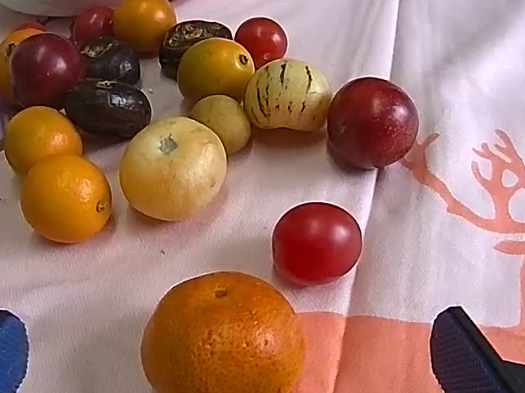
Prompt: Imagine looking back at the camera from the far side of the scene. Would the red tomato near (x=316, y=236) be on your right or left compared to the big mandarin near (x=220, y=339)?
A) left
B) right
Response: A)

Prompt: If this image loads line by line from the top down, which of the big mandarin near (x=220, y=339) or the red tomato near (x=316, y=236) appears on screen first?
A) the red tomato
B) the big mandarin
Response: A)

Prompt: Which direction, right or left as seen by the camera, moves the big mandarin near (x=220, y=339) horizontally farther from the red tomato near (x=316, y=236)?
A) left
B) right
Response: A)

